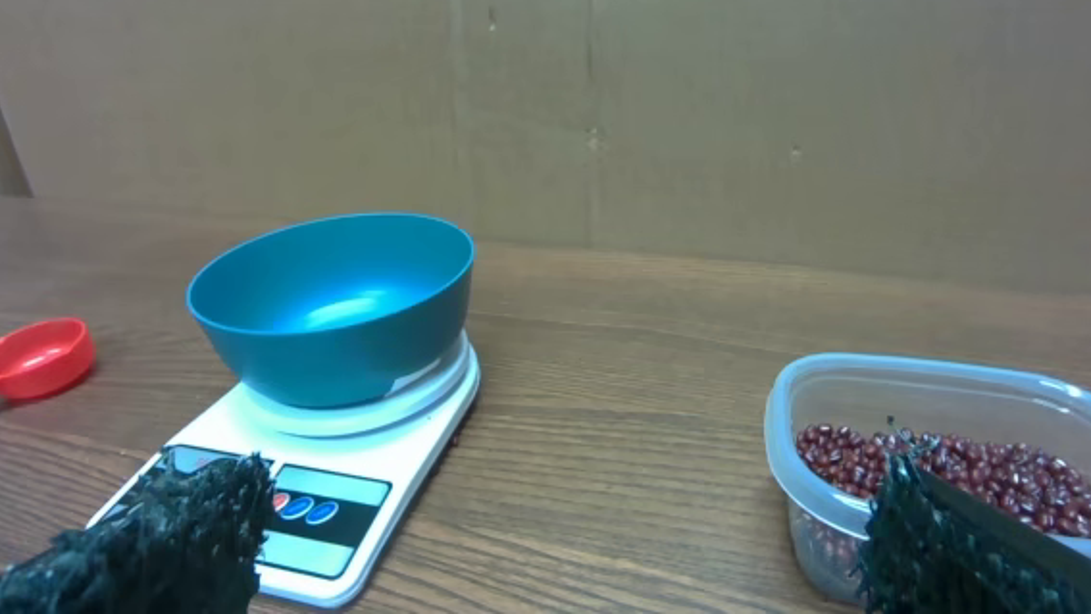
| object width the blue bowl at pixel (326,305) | 5.4 inches |
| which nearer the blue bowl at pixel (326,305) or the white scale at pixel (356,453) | the white scale |
